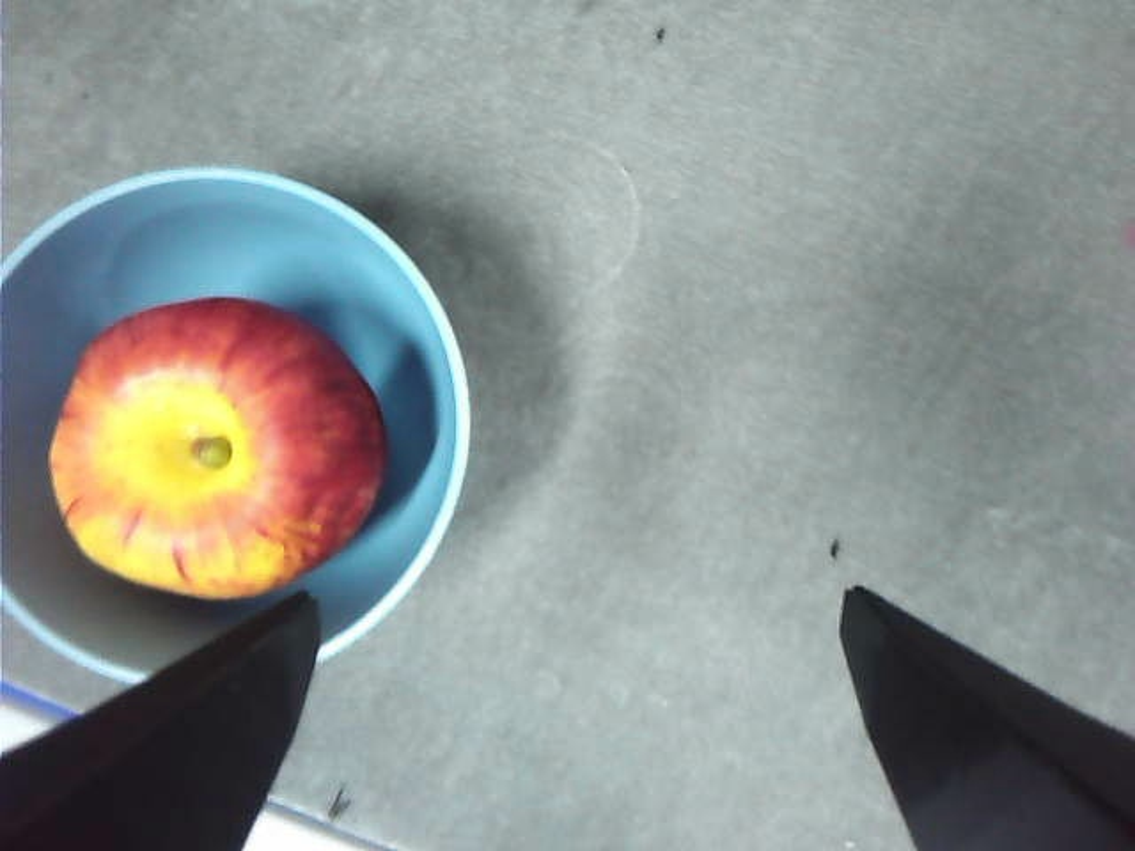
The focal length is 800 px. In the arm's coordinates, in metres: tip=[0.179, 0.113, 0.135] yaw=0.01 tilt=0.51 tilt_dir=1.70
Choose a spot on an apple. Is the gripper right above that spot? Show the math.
Apple: at (219, 444)
Spot straight below the gripper: (606, 574)
Gap right in the image ≈ -0.084 m
Gap up in the image ≈ 0.031 m
Image right, in the arm's axes = (cos(yaw), sin(yaw)) = (cos(0.01), sin(0.01)) = (1.000, 0.010)
Image up, in the arm's axes = (-sin(yaw), cos(yaw)) = (-0.010, 1.000)
Move = gap right * image right + gap up * image up = -0.084 * (1.000, 0.010) + 0.031 * (-0.010, 1.000) = (-0.084, 0.030) m
Target = tip + move = (0.179, 0.113) + (-0.084, 0.030) = (0.095, 0.143) m
Distance to move = sqrt((-0.084)^2 + 0.030^2) = 0.089 m
Lined up (within 0.02 m)? 0.089 >= 0.02, so no
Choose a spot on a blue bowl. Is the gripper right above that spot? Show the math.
Blue bowl: at (160, 238)
Spot straight below the gripper: (606, 574)
Gap right in the image ≈ -0.114 m
Gap up in the image ≈ 0.086 m
Image right, in the arm's axes = (cos(yaw), sin(yaw)) = (cos(0.01), sin(0.01)) = (1.000, 0.010)
Image up, in the arm's axes = (-sin(yaw), cos(yaw)) = (-0.010, 1.000)
Move = gap right * image right + gap up * image up = -0.114 * (1.000, 0.010) + 0.086 * (-0.010, 1.000) = (-0.115, 0.085) m
Target = tip + move = (0.179, 0.113) + (-0.115, 0.085) = (0.064, 0.198) m
Distance to move = sqrt((-0.115)^2 + 0.085^2) = 0.143 m
Lined up (within 0.02 m)? 0.143 >= 0.02, so no
